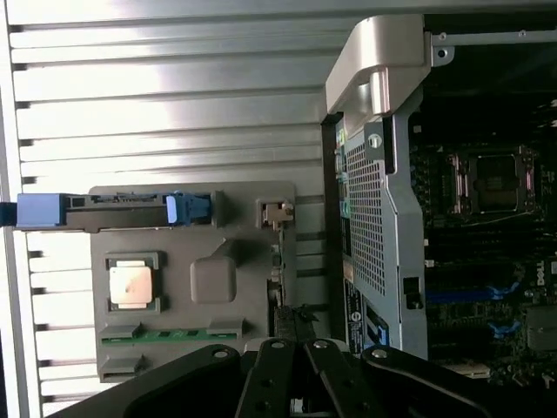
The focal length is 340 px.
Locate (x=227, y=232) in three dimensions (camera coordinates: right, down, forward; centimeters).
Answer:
(-5.4, 2.0, 36.6)

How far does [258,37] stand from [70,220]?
270 mm

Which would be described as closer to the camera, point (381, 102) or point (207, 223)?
point (381, 102)

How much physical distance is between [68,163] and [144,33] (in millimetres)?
161

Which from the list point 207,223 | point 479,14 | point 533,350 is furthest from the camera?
point 533,350

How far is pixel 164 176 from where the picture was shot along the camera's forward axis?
36.9 centimetres

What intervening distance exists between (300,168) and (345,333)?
18.3cm

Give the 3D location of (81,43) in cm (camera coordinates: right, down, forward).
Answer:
(-21.0, -18.1, 36.3)

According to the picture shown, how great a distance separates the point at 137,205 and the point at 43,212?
5.6 centimetres

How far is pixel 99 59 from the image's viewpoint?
363 millimetres

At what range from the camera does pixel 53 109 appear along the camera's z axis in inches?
14.33

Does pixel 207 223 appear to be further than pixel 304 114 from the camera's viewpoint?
No

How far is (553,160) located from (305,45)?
294mm

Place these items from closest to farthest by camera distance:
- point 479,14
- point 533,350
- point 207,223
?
point 479,14
point 207,223
point 533,350

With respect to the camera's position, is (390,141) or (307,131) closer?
(390,141)

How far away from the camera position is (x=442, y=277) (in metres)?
0.360

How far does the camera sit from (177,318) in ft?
1.202

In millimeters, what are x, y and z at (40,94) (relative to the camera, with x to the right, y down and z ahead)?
(-255, -127, 363)

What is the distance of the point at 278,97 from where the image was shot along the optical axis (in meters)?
0.369

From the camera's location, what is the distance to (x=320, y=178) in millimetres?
373

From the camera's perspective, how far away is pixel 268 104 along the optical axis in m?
0.369

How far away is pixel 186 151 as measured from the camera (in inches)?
14.53

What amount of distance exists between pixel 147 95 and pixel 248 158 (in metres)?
0.128
